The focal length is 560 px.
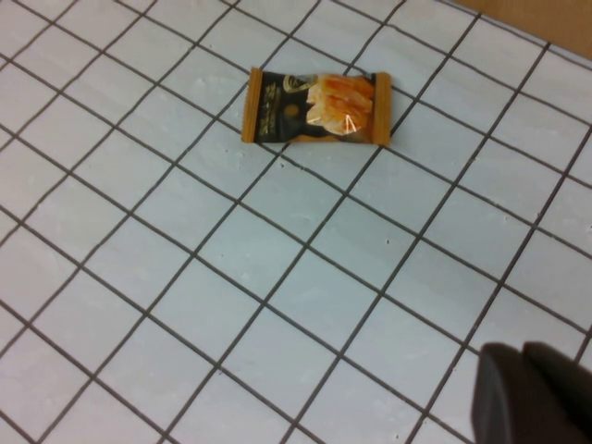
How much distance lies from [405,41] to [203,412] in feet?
0.842

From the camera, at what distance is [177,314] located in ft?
0.965

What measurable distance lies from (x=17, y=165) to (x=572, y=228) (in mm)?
318

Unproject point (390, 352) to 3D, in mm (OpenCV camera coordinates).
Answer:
(48, 59, 281)

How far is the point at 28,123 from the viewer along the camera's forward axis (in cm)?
35.0

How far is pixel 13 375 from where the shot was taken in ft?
0.936

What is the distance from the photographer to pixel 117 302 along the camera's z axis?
0.979ft

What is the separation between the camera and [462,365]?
27.7 centimetres

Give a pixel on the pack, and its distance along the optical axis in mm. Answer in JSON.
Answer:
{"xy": [314, 108], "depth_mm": 322}

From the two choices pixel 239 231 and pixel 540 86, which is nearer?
pixel 239 231

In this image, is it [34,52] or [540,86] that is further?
[34,52]

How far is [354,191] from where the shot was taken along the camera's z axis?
320 millimetres

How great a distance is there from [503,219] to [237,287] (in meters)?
0.150

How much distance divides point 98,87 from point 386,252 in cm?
21.0

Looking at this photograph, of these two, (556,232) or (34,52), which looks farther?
(34,52)

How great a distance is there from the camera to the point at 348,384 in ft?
0.904

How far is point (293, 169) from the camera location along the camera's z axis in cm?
32.8

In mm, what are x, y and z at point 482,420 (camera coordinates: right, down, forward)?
(37, 37, 111)
